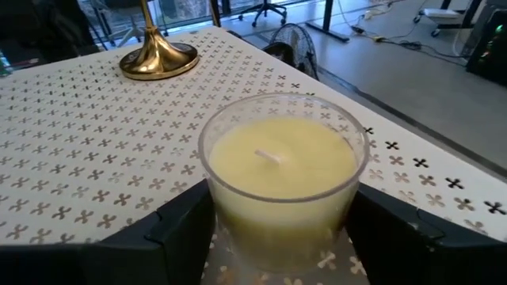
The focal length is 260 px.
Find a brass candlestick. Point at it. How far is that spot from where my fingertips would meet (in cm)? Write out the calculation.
Where the fingertips would meet: pixel (283, 186), depth ~ 10.9 cm
Brass candlestick: pixel (161, 60), depth ~ 20.5 cm
Forward = object depth - fingertip depth = 20.5 - 10.9 = 9.6 cm
Right of the fingertips ~ -8.9 cm
Down from the fingertips ~ -8.5 cm
Straight-line distance = sqrt(forward**2 + right**2 + down**2) = sqrt(9.6**2 + (-8.9)**2 + (-8.5)**2) = 15.6 cm
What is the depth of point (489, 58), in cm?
211.4
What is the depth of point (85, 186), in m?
0.12
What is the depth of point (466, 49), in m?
2.46
